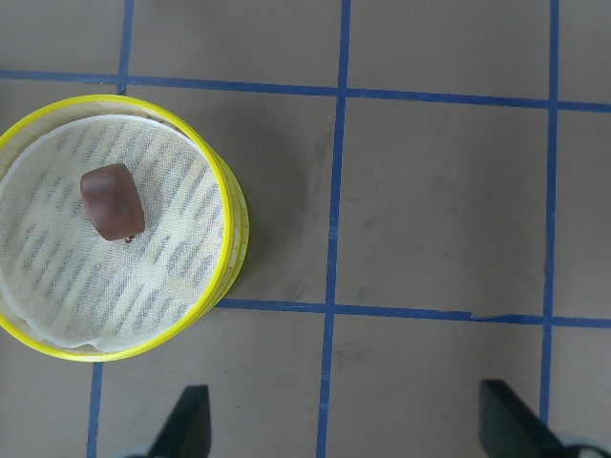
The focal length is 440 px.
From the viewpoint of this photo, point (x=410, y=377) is 19 in away.
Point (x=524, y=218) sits 19 in from the camera.
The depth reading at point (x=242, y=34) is 19 in.
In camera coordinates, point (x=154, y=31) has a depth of 19 in.
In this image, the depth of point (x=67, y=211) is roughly 15 in.
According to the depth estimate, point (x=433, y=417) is 19 in from the camera.
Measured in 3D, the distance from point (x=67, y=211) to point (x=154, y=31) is 9 in.
